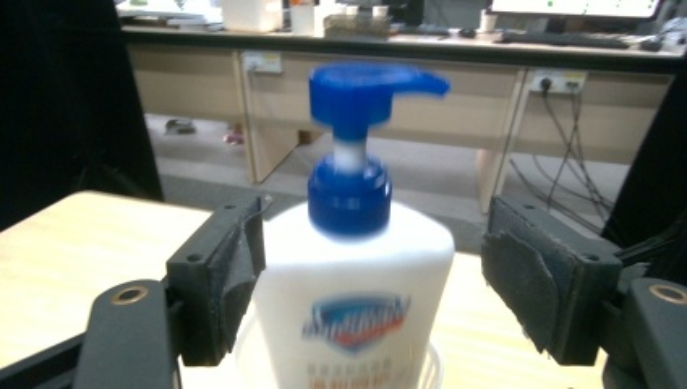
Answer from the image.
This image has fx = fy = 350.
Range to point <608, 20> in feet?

4.6

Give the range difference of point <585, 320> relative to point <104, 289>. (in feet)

-1.1

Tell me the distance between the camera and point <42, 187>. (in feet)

4.0

